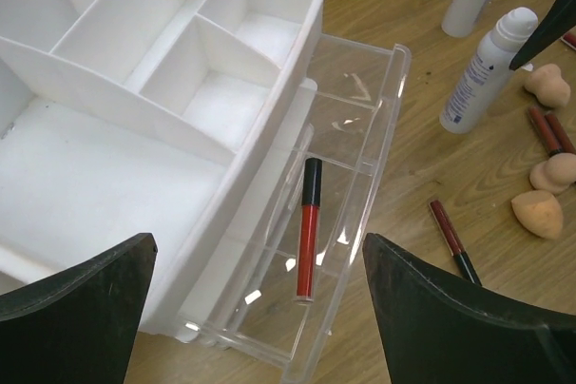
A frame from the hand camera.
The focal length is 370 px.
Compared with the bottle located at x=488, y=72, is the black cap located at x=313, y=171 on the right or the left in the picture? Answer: left
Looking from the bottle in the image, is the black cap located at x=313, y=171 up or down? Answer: down
